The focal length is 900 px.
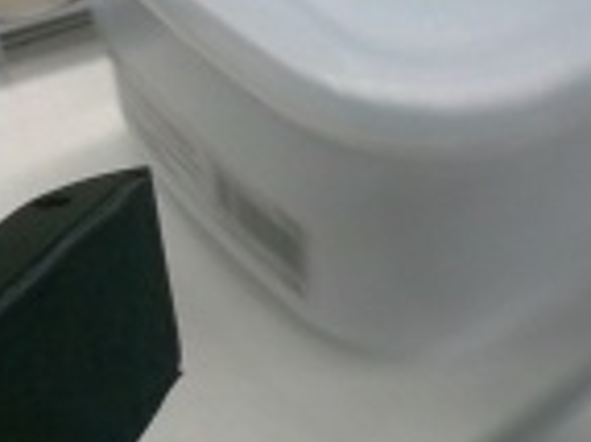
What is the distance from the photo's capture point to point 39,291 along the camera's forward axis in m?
0.08

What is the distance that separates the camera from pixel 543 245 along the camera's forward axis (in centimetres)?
17.0

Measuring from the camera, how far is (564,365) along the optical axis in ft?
0.56

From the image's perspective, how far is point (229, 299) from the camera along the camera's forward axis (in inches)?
7.30

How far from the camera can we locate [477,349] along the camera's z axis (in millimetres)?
173

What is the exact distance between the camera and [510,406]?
0.536 ft

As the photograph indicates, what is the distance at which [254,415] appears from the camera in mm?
164

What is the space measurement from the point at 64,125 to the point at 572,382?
5.67 inches

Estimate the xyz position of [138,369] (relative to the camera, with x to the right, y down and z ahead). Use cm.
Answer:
(-1.5, 1.5, 9.4)

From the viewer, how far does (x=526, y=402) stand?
16.4 cm

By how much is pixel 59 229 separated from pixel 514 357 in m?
0.11

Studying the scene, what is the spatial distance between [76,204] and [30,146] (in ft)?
0.50

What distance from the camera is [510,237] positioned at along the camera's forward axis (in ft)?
0.54

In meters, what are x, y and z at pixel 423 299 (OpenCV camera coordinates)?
(0.024, 0.015, 0.165)

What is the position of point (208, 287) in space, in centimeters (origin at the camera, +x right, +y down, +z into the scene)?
(-1.6, 1.3, 18.8)
